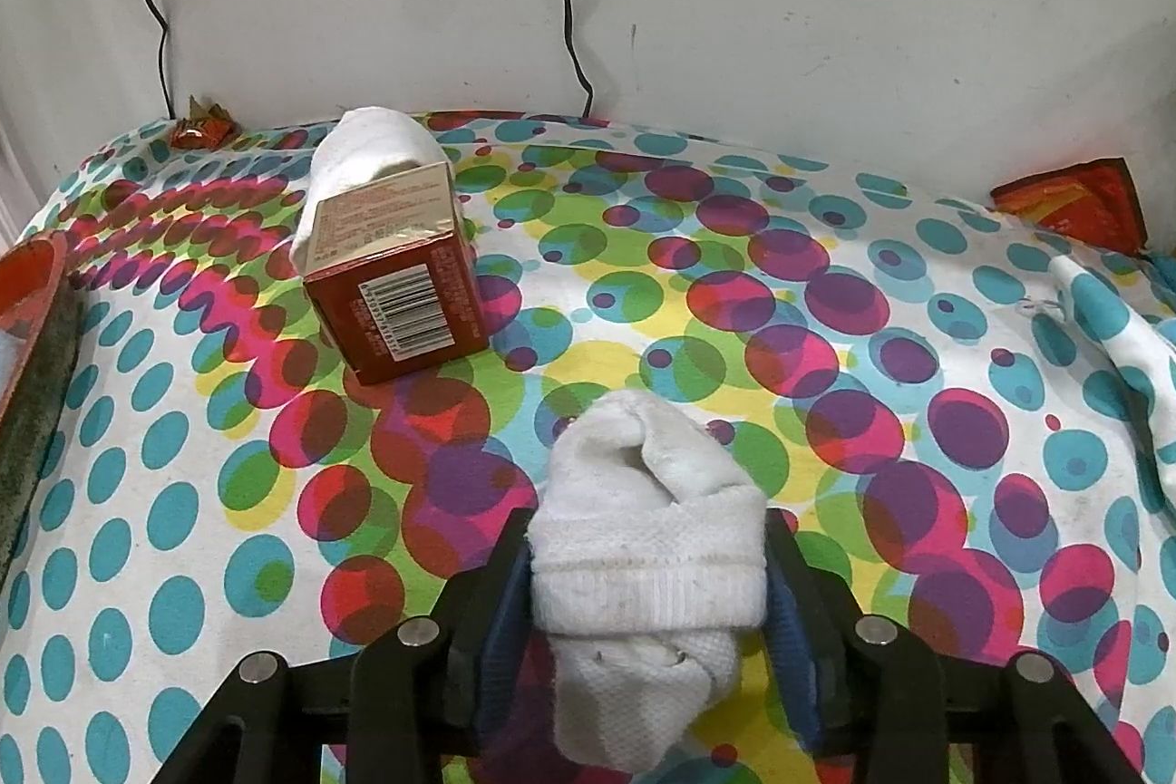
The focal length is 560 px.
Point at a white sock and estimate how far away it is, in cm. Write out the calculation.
Location: (648, 568)
Opposite edges: (533, 580), (765, 582)
Span in the image = √((765 − 533)² + (582 − 580)²) = 232 px
Actual span ≈ 4.0 cm
Depth = focal length × actual span / span in the image = 560 × 4.0 / 232 = 9.7 cm
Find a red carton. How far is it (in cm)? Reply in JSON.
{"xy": [392, 266], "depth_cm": 12.8}
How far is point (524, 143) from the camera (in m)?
0.239
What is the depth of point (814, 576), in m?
0.087
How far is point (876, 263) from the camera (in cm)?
18.8
